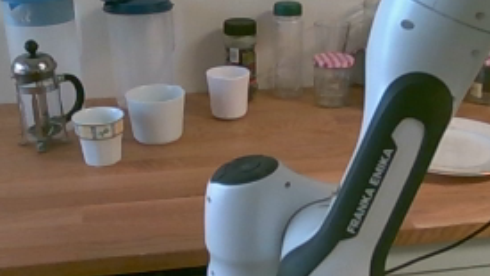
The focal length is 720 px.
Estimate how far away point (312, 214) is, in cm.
70.3
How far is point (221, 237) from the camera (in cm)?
72.0
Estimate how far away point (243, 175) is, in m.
0.71
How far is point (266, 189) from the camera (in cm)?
70.2
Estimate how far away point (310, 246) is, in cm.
63.3
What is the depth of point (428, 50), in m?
0.60
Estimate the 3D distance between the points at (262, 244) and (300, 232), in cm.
5.4
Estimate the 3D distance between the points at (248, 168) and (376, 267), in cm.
17.0
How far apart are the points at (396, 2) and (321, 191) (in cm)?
20.7
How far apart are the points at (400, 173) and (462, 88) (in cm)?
9.2
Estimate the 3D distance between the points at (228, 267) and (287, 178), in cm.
11.0
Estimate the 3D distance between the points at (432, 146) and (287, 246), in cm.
16.8
